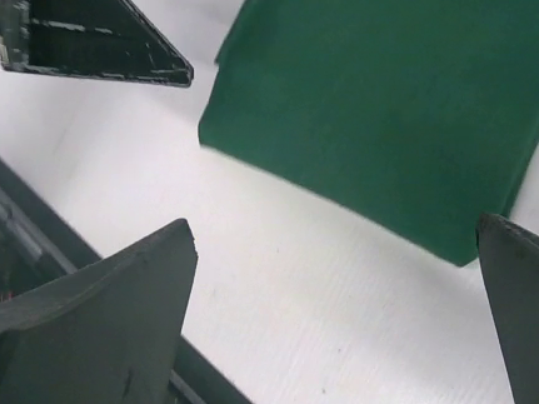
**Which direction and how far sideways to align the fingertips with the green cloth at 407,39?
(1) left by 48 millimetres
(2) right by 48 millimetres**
(2) right by 48 millimetres

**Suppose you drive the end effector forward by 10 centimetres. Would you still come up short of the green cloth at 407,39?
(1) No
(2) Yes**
(2) Yes

